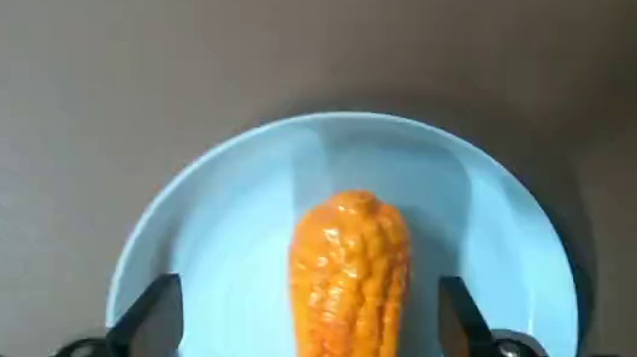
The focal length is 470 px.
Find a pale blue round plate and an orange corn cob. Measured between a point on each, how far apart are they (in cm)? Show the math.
Pale blue round plate: at (223, 227), depth ≈ 19.1 cm
Orange corn cob: at (349, 275), depth ≈ 15.4 cm
Difference in the image plane ≈ 5.2 cm
Depth difference = 19.1 − 15.4 = 3.7 cm
Straight-line distance = √(difference in the image plane² + depth difference²) = √(5.2² + 3.7²) = 6.4 cm
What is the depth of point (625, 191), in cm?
19.7
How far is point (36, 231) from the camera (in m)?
0.192
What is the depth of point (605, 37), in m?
0.187
